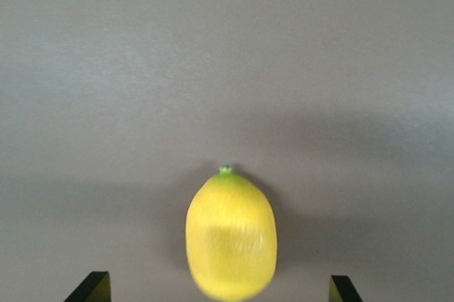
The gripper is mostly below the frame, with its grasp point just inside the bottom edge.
Under 4 cm from my fingertips to the lemon at pixel (230, 235)? Return JSON.
=> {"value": false}
